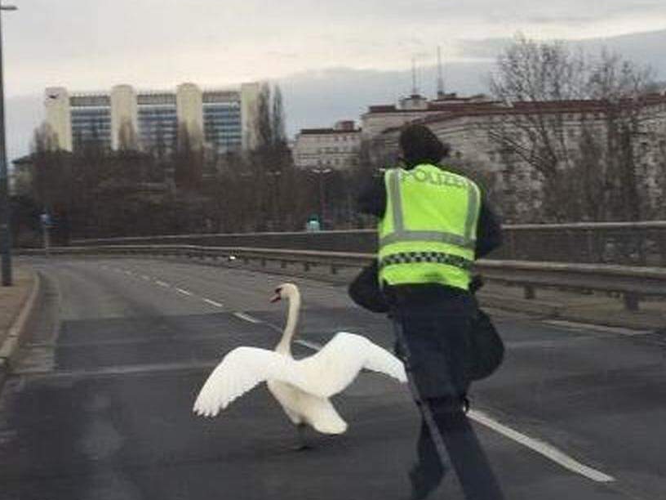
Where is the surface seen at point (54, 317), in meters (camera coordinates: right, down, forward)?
(-5.25, 1.27, 22.58)

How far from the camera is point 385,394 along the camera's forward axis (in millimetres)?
10621

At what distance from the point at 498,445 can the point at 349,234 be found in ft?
79.2

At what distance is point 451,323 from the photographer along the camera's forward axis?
579 centimetres

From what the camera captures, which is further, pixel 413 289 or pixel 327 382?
pixel 327 382

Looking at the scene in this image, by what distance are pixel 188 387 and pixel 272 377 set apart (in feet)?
13.1

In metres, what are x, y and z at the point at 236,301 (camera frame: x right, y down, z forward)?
(-1.98, 1.06, 24.58)

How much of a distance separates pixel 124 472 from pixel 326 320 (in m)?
11.4

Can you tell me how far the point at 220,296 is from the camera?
88.0 feet

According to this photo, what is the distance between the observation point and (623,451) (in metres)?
7.70

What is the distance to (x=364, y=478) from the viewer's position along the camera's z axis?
7232 millimetres

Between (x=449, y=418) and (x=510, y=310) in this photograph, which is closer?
(x=449, y=418)

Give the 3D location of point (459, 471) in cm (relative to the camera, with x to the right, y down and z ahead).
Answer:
(61, 107, 579)

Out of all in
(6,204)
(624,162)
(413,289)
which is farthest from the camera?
(624,162)

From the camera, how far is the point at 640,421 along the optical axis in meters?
8.69

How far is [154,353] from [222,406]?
7491mm

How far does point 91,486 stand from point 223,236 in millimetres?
45313

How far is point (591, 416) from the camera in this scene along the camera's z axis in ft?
29.5

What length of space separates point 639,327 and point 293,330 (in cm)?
790

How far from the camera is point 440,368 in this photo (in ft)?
18.9

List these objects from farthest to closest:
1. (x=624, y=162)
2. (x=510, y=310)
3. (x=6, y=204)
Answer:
(x=624, y=162) → (x=6, y=204) → (x=510, y=310)

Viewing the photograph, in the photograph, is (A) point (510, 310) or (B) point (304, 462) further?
(A) point (510, 310)

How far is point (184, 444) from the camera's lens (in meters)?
8.58
